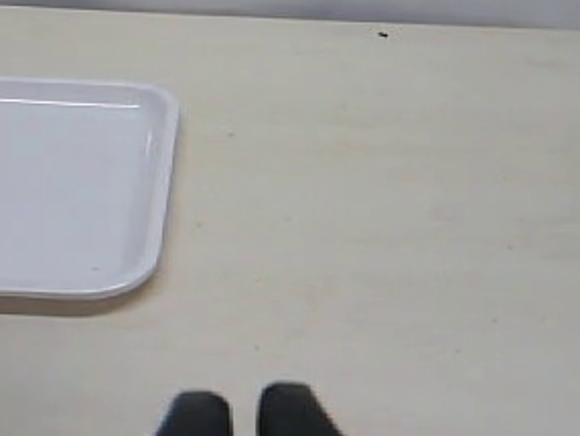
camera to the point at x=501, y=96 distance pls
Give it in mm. approx. 662 mm
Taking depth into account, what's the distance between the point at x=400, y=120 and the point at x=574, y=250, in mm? approx. 150 mm
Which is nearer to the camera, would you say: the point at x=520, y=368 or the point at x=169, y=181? the point at x=520, y=368
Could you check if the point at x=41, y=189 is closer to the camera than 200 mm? nope
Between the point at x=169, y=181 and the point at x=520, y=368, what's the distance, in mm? approx. 200 mm
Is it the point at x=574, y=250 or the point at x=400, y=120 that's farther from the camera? the point at x=400, y=120
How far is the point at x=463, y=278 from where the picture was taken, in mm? approx. 484 mm
